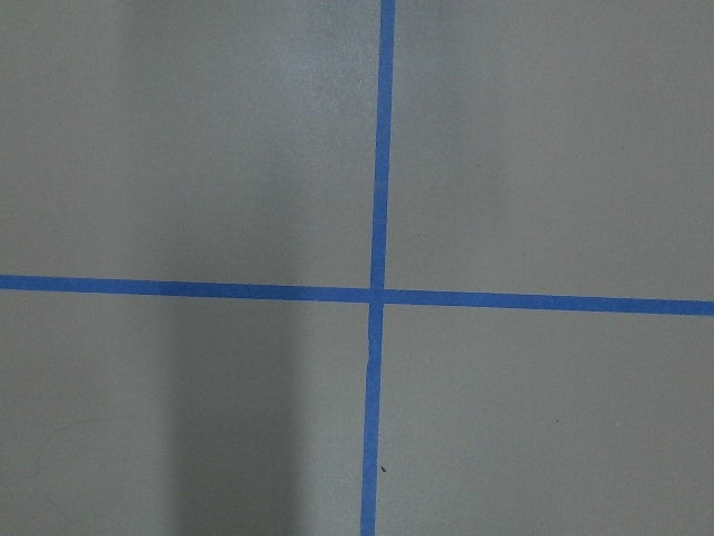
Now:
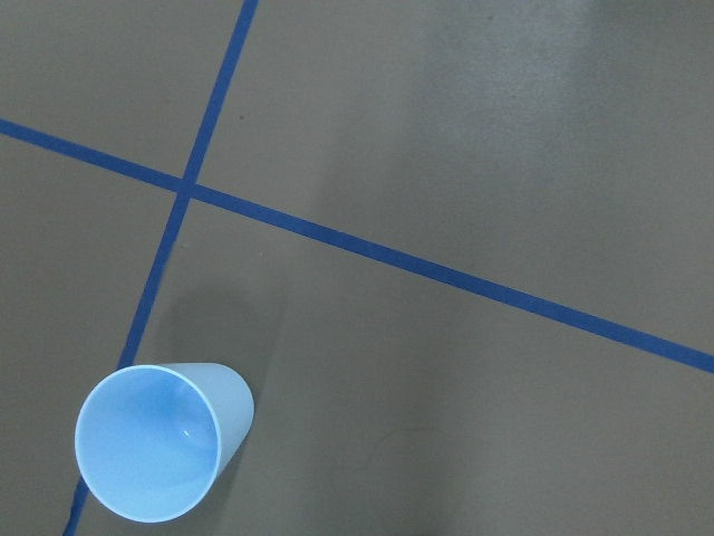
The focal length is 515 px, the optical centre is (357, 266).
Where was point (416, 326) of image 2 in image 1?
[46, 336]
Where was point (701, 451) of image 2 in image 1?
[304, 365]
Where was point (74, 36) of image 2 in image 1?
out of view
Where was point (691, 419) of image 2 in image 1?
[289, 341]
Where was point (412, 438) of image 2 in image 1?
[70, 434]
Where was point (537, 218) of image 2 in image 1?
[122, 213]
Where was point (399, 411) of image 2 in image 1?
[53, 414]
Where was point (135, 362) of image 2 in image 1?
out of view
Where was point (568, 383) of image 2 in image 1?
[186, 344]
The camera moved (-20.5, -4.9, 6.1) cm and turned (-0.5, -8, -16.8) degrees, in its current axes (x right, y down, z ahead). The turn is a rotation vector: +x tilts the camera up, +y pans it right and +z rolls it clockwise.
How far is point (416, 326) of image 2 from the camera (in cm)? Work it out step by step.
In image 1: (46, 336)
Lens distortion: small
With the camera's turn undone = (46, 336) rotated by (0.5, 8, 16.8) degrees = (131, 250)
Disparity in x = 131 - 416 = -285 px
Pixels from centre = 131 - 357 = -226 px
Depth = (focal length × move right - pixels from centre × move ahead) / disparity = (515 × (-20.5) - (-226) × 6.1) / (-285) = (-10557.5 - (-1378.6)) / (-285) = -9178.9 / (-285) = 32.2 cm
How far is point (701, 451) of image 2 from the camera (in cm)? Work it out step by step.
In image 1: (304, 365)
Lens distortion: small
With the camera's turn undone = (304, 365) rotated by (0.5, 8, 16.8) degrees = (350, 351)
Disparity in x = 350 - 701 = -351 px
Pixels from centre = 350 - 357 = -7 px
Depth = (focal length × move right - pixels from centre × move ahead) / disparity = (515 × (-20.5) - (-7) × 6.1) / (-351) = (-10557.5 - (-42.7)) / (-351) = -10514.8 / (-351) = 30.0 cm
